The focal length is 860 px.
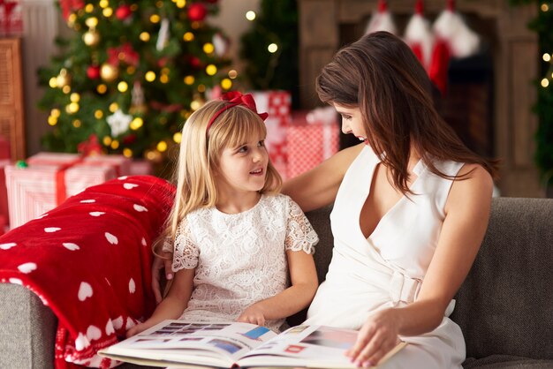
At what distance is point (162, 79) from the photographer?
4637 millimetres

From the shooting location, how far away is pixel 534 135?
514cm

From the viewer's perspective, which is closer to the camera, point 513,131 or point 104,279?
point 104,279

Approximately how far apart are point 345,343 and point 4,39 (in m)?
3.88

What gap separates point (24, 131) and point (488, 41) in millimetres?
2829

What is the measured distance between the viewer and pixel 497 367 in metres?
1.93

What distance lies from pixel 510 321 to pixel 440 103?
10.8 feet

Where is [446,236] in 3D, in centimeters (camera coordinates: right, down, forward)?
(34, 10, 175)

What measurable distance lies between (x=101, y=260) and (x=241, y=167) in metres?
0.40

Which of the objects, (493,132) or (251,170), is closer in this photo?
(251,170)

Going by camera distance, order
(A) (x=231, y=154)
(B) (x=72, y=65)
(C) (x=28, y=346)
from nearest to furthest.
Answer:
1. (C) (x=28, y=346)
2. (A) (x=231, y=154)
3. (B) (x=72, y=65)

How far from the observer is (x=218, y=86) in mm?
4621

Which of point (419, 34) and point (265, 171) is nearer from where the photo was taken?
point (265, 171)

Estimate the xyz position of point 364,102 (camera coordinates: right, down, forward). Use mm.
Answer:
(187, -174, 1836)

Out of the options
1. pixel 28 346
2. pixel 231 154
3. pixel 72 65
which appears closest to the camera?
pixel 28 346

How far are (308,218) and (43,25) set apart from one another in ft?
11.5

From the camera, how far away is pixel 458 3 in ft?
16.6

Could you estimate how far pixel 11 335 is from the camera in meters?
1.70

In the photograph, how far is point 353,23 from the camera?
536cm

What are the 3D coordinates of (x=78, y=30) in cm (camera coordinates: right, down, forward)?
(-107, -83, 467)

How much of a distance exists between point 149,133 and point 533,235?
9.65 feet

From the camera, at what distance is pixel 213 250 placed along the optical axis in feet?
6.79

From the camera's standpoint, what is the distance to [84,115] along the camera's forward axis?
4.64 m
